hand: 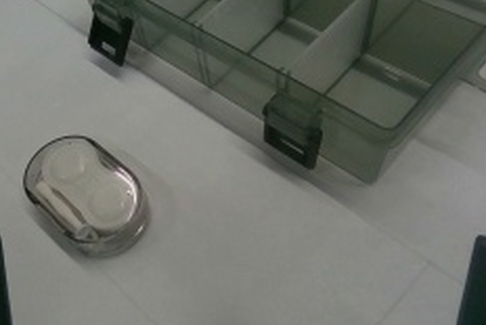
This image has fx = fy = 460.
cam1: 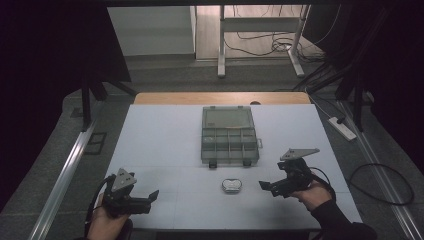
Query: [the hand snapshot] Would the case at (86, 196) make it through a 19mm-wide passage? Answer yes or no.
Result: no
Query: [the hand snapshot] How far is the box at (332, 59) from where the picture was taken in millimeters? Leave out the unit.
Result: 205
